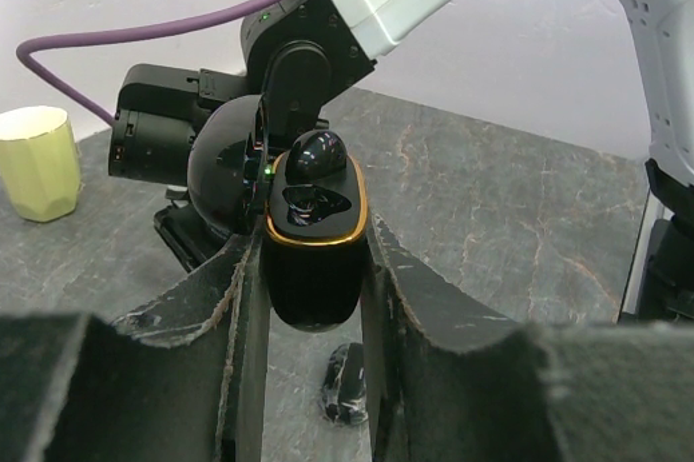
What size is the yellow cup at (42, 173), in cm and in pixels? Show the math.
Real size ≈ 12.8 cm
Opposite edges: (18, 108), (59, 217)
Apparent size = √((59 - 18)² + (217 - 108)²) = 116 px
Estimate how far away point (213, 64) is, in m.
0.990
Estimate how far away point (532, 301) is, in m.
0.495
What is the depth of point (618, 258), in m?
0.551
